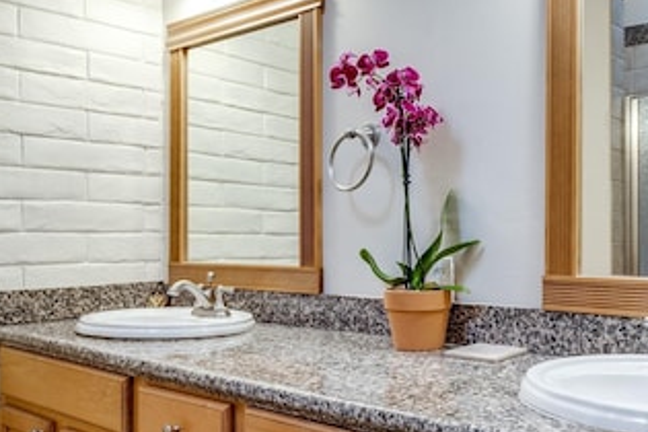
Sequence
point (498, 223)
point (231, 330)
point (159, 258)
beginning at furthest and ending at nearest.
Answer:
point (159, 258)
point (231, 330)
point (498, 223)

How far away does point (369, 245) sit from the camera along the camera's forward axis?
185 centimetres

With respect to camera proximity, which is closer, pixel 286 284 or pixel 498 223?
pixel 498 223

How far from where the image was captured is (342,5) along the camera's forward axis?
6.38 feet

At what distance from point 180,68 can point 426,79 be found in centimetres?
105

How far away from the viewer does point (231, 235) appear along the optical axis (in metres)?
2.29

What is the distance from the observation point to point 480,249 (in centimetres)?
159

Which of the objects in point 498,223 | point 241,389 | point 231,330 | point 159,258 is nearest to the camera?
point 241,389

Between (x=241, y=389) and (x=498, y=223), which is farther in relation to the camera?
(x=498, y=223)

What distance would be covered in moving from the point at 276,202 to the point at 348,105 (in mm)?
393

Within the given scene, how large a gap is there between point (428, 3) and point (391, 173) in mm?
418

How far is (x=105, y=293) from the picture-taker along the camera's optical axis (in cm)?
236

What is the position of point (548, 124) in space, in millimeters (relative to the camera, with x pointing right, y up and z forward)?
(469, 192, 1455)

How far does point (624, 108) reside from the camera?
1359mm

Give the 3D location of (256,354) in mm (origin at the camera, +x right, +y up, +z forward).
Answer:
(-139, -297, 1550)

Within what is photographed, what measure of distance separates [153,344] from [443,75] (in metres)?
0.92

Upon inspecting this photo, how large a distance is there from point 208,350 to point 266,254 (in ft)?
1.86

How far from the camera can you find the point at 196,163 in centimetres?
242

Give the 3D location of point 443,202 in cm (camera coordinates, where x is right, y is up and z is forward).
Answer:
(28, 3, 167)

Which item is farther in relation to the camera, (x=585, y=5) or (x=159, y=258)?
(x=159, y=258)

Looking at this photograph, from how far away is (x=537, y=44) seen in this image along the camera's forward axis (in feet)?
4.92

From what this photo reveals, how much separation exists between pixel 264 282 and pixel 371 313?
0.43 metres

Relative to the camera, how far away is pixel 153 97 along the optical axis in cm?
250
